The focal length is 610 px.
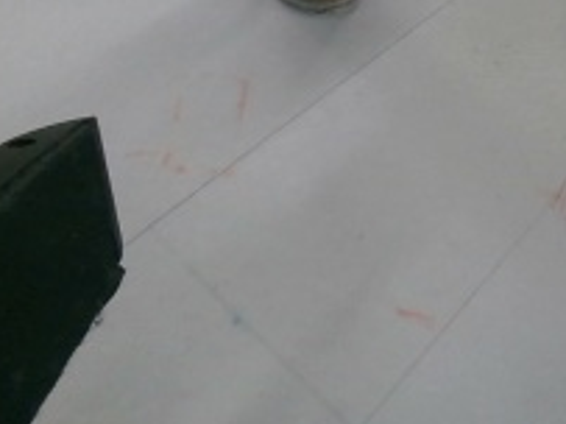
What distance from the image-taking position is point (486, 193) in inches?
8.64

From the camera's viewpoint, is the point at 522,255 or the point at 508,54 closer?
the point at 522,255

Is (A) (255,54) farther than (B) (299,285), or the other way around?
(A) (255,54)

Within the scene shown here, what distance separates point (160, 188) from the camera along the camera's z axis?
21.2 centimetres

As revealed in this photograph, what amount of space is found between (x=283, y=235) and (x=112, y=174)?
6.0 cm

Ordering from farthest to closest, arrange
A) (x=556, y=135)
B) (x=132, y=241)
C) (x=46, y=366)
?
(x=556, y=135)
(x=132, y=241)
(x=46, y=366)

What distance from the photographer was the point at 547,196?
220 millimetres

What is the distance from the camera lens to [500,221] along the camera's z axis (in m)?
0.21

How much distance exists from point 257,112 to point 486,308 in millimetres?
109

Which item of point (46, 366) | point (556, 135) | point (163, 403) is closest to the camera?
point (46, 366)

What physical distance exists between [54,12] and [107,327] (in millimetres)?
127

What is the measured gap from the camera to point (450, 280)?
0.20 meters

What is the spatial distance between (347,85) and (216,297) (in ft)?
0.32

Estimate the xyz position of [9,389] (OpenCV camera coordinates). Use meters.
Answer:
(-0.029, 0.019, 0.071)

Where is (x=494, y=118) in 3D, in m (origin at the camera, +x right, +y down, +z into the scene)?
(0.086, -0.038, 0.235)

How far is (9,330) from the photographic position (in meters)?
0.07

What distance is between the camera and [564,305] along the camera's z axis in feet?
0.66

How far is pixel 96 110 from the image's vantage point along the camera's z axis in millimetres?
225

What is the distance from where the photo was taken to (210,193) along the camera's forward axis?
0.21 metres

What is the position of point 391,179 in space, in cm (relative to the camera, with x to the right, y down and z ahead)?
(4.0, -1.2, 21.9)

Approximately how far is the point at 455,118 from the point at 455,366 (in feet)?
0.32

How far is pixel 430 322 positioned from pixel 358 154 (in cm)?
6.7

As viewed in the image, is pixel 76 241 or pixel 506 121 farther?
pixel 506 121
